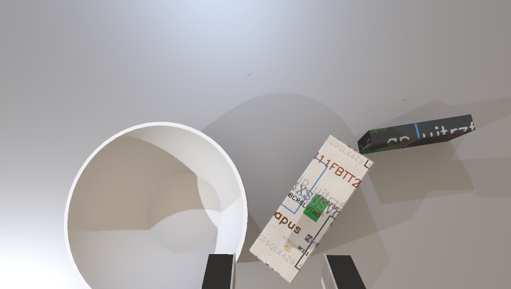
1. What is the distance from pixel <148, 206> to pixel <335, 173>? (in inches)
roughly 6 inches
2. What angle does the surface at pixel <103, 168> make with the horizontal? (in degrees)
roughly 77 deg
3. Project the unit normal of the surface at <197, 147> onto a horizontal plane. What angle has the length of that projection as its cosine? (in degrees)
roughly 25 deg
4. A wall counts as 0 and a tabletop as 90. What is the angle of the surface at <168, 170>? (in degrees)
roughly 42 deg
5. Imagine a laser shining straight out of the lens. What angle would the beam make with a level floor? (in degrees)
roughly 77 deg
